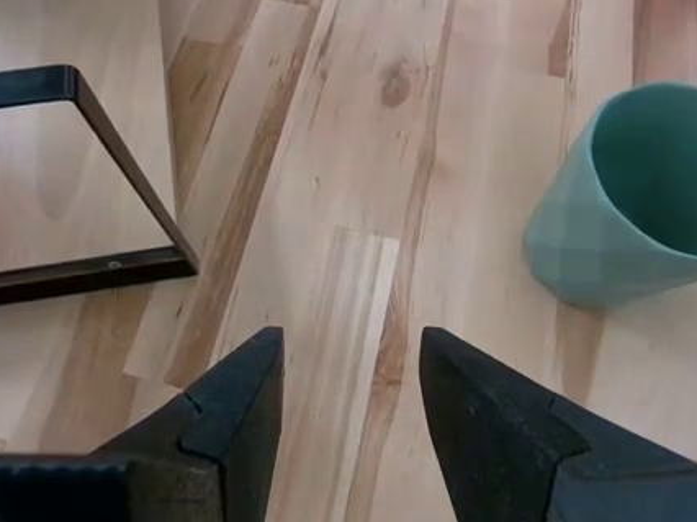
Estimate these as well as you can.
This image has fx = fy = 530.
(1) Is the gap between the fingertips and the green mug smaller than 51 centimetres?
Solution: yes
